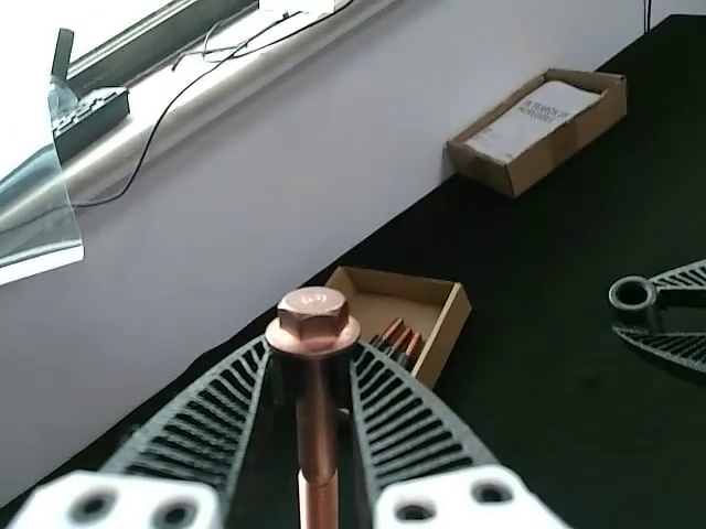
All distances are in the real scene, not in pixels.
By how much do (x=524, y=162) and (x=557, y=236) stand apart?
11.8 cm

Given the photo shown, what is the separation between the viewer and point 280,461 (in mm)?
432

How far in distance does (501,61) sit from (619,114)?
0.174m

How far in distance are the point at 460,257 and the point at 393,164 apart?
16.7 cm

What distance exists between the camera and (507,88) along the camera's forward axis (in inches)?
28.54

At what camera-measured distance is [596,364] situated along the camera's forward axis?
42.2cm

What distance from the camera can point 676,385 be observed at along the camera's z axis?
0.387 meters

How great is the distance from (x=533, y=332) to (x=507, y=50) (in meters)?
0.430

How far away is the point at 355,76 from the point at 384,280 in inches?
9.62

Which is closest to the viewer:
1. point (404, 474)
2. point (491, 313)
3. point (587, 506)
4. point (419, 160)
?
point (404, 474)

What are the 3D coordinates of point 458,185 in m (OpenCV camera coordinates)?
(0.158, -0.096, 0.681)

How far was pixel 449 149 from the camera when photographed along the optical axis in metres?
0.697

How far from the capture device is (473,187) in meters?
0.665

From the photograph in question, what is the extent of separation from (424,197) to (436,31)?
0.209 meters

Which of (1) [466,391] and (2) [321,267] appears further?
(2) [321,267]

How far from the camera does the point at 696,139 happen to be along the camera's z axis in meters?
0.596

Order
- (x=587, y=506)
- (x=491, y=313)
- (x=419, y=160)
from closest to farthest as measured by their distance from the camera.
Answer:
1. (x=587, y=506)
2. (x=491, y=313)
3. (x=419, y=160)

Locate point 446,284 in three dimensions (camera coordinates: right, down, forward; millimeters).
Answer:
(106, 29, 510)

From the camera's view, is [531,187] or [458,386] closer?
[458,386]

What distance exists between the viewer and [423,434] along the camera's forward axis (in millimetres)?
91

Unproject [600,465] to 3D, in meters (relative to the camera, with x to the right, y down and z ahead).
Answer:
(0.185, 0.150, 0.361)

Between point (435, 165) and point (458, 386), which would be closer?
point (458, 386)

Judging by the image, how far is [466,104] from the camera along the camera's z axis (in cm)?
69.3
